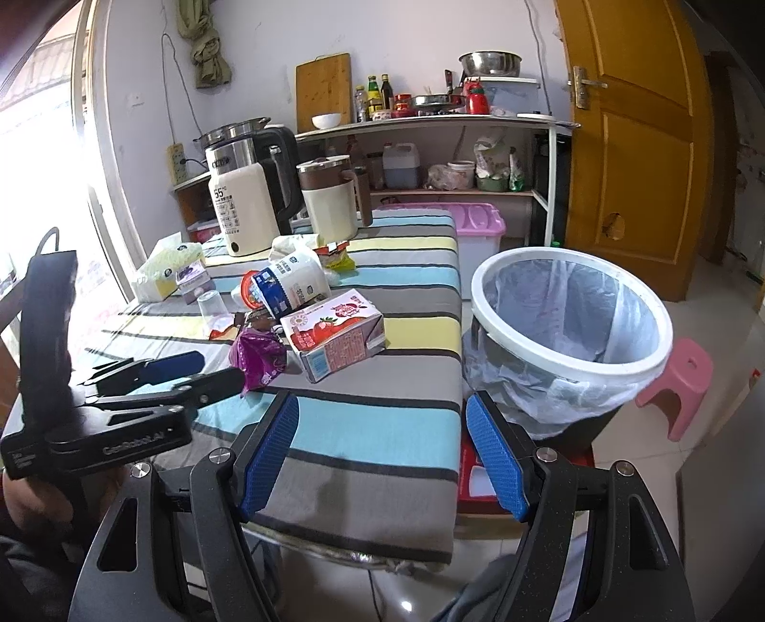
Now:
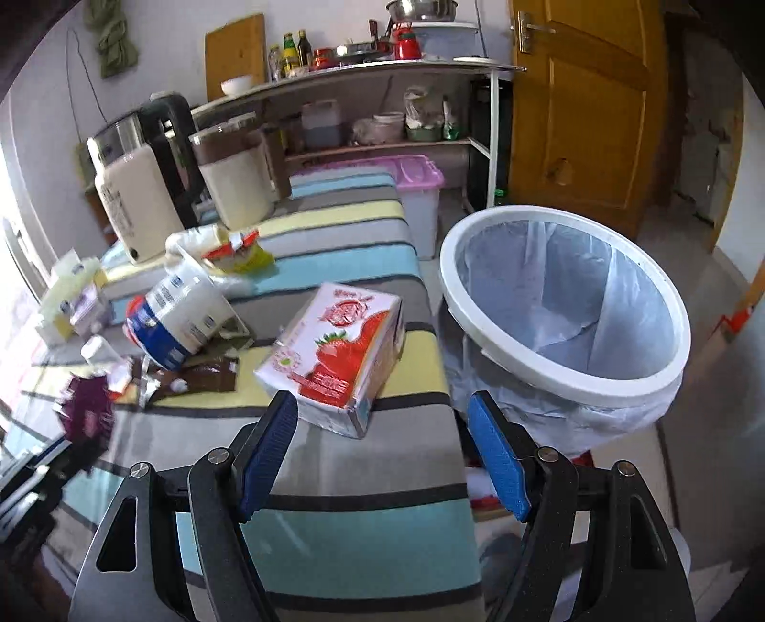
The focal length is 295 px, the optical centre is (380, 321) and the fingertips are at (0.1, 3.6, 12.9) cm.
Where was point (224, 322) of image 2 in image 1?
[319, 294]
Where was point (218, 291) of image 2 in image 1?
[322, 270]
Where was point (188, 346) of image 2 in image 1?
[292, 301]
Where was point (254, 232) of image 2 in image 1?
[346, 243]
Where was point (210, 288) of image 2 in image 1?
[316, 268]
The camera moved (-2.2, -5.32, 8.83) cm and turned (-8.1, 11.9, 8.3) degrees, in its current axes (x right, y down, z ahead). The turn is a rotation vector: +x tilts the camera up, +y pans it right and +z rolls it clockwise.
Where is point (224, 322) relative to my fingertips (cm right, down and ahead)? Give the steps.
Match in image 1: (319, 294)
Lens distortion: noticeable, but triangulation still works here
Corrected for the turn = (319, 294) rotated by (8.1, -11.9, -8.3) degrees = (242, 262)
Shift in y = 262 - 322 = -60 px
Pixels from centre = 262 - 321 = -59 px
Depth = (focal length * move down - pixels from centre * move ahead) / shift = (295 * (-5.32) - (-59) * 8.83) / (-60) = (-1569.4 - (-520.97)) / (-60) = -1048.43 / (-60) = 17.5 cm
Right of the camera: about -10.3 cm
Down from the camera: about 0.1 cm
Offset = (right, down, depth) - fingertips = (-10.3, 0.1, 17.5) - (0.1, 3.6, 12.9) = (-10.4, -3.5, 4.6) cm
Would the fingertips close on that exact spot? no
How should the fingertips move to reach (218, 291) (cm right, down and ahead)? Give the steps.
Match in image 1: (322, 270)
Lens distortion: noticeable, but triangulation still works here
Corrected for the turn = (322, 270) rotated by (8.1, -11.9, -8.3) degrees = (240, 235)
Shift in y = 235 - 291 = -56 px
Pixels from centre = 235 - 321 = -86 px
Depth = (focal length * move down - pixels from centre * move ahead) / shift = (295 * (-5.32) - (-86) * 8.83) / (-56) = (-1569.4 - (-759.38)) / (-56) = -810.02 / (-56) = 14.5 cm
Right of the camera: about -9.0 cm
Down from the camera: about -1.7 cm
Offset = (right, down, depth) - fingertips = (-9.0, -1.7, 14.5) - (0.1, 3.6, 12.9) = (-9.1, -5.3, 1.6) cm
Would the fingertips close on that exact spot? no
